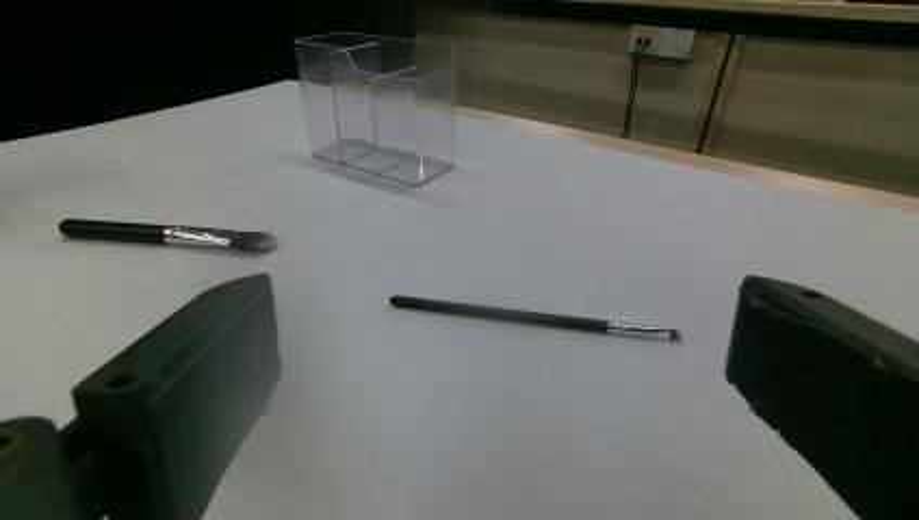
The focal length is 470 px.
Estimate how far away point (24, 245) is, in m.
0.303
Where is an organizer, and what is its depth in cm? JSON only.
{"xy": [378, 81], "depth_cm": 35.1}
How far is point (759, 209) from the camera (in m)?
0.358
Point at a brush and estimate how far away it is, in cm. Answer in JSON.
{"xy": [96, 230], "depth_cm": 30.4}
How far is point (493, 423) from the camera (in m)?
0.193
